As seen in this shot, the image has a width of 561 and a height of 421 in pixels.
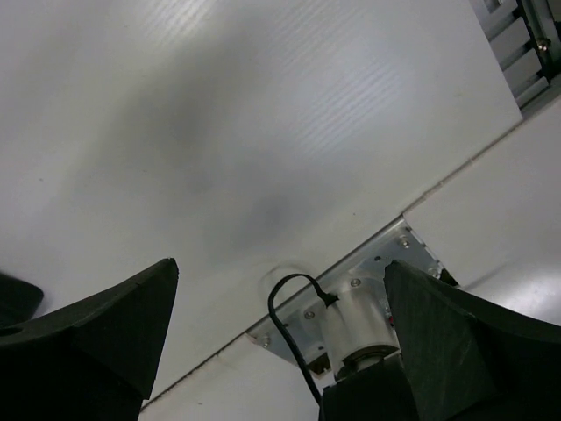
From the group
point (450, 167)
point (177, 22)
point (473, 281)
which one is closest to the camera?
point (177, 22)

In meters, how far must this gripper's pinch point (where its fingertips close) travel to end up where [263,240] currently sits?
0.165

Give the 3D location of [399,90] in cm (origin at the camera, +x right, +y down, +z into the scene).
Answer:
(8.5, -9.3, 25.9)

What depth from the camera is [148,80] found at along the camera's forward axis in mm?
230

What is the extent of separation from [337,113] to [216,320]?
0.780 ft

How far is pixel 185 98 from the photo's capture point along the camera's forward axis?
240 mm

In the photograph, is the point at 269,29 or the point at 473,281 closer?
the point at 269,29

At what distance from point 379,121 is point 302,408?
38.8 centimetres

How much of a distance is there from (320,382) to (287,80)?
1.181 ft

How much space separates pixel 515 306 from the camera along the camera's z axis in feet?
1.352

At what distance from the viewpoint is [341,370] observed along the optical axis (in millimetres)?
291

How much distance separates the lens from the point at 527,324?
78 mm

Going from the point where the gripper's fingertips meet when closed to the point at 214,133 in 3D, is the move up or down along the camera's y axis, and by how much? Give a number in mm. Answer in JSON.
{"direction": "up", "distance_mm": 82}

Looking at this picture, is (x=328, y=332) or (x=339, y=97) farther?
(x=328, y=332)

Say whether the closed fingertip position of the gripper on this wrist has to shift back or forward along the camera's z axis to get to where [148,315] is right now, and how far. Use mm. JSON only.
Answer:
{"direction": "back", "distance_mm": 34}

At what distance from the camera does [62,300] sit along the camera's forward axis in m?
0.313

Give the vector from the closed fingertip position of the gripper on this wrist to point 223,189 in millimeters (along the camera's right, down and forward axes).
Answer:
(-48, -42, 132)

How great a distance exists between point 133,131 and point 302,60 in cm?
13.0

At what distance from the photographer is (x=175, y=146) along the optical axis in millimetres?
256

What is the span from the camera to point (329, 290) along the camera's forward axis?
345 millimetres

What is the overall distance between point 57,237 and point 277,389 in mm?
306

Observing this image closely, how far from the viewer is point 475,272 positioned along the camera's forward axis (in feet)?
1.215

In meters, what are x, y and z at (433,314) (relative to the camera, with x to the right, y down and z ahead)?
(0.043, 0.029, 0.101)

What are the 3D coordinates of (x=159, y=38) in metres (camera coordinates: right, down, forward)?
(-0.082, -0.113, 0.218)

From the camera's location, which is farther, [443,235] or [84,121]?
[443,235]

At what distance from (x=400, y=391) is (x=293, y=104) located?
0.692ft

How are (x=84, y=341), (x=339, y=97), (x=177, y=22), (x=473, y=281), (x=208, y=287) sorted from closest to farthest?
(x=84, y=341)
(x=177, y=22)
(x=339, y=97)
(x=208, y=287)
(x=473, y=281)
